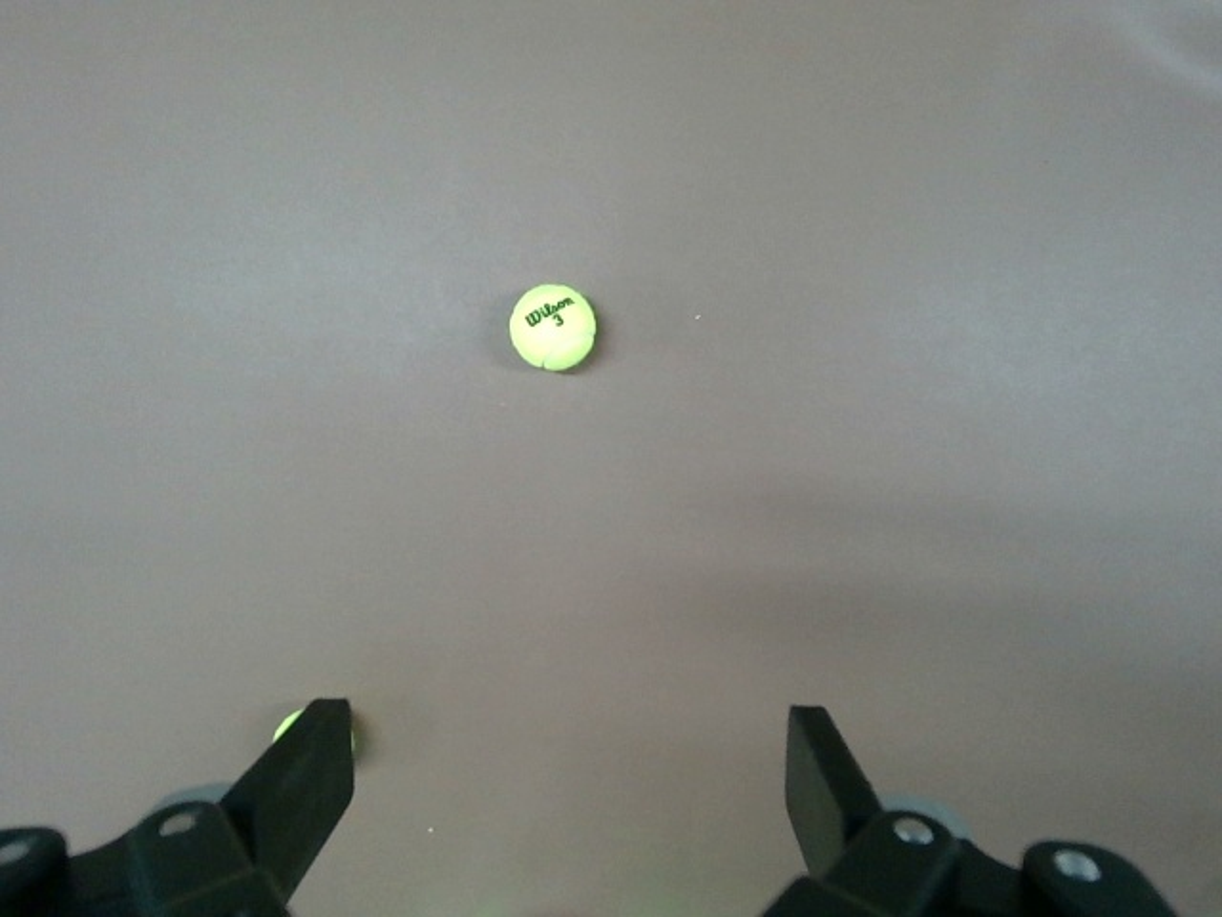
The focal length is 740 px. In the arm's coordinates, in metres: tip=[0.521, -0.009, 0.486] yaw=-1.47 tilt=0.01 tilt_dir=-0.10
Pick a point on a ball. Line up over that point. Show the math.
Ball: pixel (554, 325)
Spot straight below the gripper: (605, 493)
Offset right in the picture ≈ -0.036 m
Offset up in the picture ≈ 0.139 m
Picture right, in the arm's axes = (cos(yaw), sin(yaw)) = (cos(-1.47), sin(-1.47)) = (0.101, -0.995)
Picture up, in the arm's axes = (-sin(yaw), cos(yaw)) = (0.995, 0.101)
Move = offset right × picture right + offset up × picture up = -0.036 × (0.101, -0.995) + 0.139 × (0.995, 0.101) = (0.135, 0.050) m
Goal = tip + move = (0.521, -0.009) + (0.135, 0.050) = (0.656, 0.041) m
Distance to move = √(0.135² + 0.050²) = 0.144 m
Lined up before the move (within 0.02 m)? 0.144 ≥ 0.02, so no
